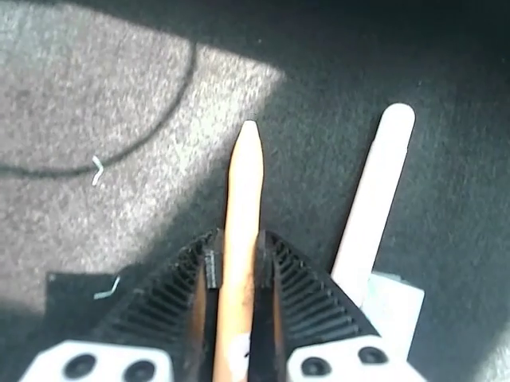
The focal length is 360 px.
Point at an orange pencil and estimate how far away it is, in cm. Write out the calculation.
Location: (245, 183)
Opposite edges: (223, 250), (255, 252)
Size in the image = √((255 - 223)² + (252 - 250)²) = 32 px
Actual size ≈ 1.1 cm
Distance from the camera = focal length × actual size / size in the image = 360 × 1.1 / 32 = 12.4 cm
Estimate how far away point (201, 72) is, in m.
0.135
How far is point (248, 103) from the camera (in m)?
0.140
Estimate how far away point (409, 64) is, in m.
0.151
